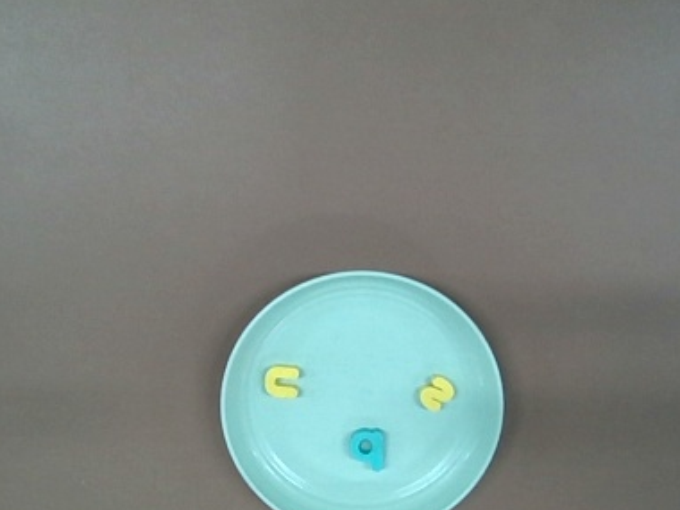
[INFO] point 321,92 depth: 47.9 cm
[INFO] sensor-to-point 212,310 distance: 50.0 cm
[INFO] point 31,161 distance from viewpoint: 49.1 cm
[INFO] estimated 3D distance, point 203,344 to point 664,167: 34.8 cm
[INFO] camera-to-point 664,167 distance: 47.7 cm
